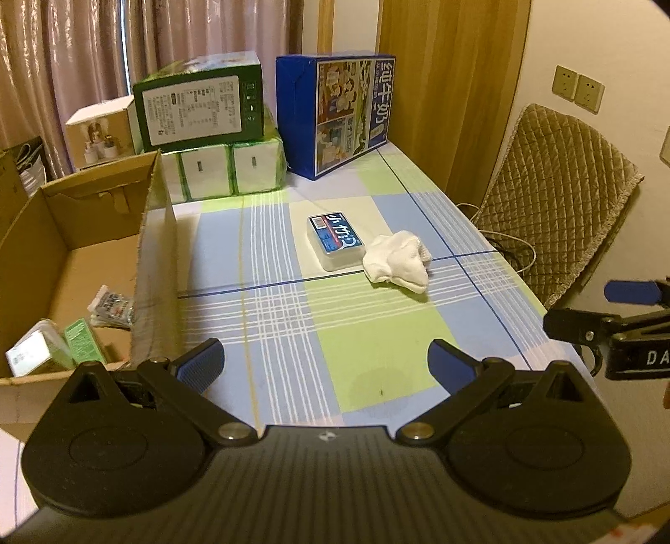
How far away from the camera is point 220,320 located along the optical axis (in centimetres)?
33.0

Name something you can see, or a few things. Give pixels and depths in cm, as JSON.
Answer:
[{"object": "blue milk carton", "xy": [339, 115], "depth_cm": 52.6}, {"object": "quilted chair", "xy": [557, 201], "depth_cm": 65.0}, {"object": "open cardboard box", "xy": [76, 268], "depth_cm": 36.2}, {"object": "blue label", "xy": [337, 242], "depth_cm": 39.0}, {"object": "green carton", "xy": [201, 107], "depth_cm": 39.8}, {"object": "rolled white sock", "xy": [397, 266], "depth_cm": 35.3}]

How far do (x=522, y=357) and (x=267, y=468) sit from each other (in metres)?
0.355

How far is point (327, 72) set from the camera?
0.442 m

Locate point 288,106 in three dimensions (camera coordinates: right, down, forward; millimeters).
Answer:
(-66, -276, 493)

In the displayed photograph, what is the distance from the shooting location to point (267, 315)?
13.37 inches

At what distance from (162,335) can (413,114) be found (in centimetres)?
77.2

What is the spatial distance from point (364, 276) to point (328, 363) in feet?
0.435

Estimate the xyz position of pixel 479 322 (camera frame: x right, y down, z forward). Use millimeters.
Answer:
(184, 70, 341)

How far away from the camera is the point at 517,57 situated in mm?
659

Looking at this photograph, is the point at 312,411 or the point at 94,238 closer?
the point at 312,411

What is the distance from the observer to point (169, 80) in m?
0.354

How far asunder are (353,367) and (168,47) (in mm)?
1470

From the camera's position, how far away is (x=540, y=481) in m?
0.036

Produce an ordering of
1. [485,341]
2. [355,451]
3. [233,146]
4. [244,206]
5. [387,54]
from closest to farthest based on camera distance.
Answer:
[355,451]
[485,341]
[233,146]
[244,206]
[387,54]

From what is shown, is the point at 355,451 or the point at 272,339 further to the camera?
the point at 272,339

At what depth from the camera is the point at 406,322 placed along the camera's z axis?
0.340 m

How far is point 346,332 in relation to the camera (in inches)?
12.91
